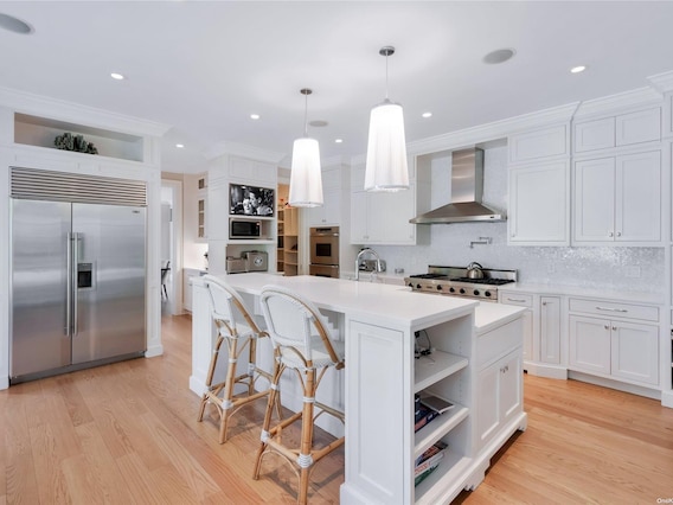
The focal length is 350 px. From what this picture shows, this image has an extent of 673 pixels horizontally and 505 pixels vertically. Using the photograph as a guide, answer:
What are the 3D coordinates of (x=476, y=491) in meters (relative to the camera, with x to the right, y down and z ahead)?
(0.75, 1.28, 1.90)

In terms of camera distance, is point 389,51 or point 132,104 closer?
point 389,51

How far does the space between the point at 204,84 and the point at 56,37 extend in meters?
1.00

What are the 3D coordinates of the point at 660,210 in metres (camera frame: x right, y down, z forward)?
(2.73, -0.36, 3.09)

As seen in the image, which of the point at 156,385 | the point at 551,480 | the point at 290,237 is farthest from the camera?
the point at 290,237

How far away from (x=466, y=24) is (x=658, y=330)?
2897mm

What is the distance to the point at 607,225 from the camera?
3386mm

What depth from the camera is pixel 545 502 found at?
1842 millimetres

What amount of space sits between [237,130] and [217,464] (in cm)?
342

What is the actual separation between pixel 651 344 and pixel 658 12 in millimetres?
2482

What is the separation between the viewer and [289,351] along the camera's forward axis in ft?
6.28

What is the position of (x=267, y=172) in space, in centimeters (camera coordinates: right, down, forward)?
(-104, -119, 511)

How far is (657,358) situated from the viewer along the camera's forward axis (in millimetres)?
3017

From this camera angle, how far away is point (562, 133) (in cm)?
360

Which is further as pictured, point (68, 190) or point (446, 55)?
point (68, 190)

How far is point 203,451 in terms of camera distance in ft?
7.15

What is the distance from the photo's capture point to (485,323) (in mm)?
2010

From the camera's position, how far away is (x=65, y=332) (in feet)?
11.0

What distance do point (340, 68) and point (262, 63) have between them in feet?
1.93

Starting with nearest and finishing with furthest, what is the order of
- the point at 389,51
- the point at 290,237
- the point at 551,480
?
the point at 551,480
the point at 389,51
the point at 290,237

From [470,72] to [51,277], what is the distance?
166 inches

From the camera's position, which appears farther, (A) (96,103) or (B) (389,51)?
(A) (96,103)

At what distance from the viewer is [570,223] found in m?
3.58
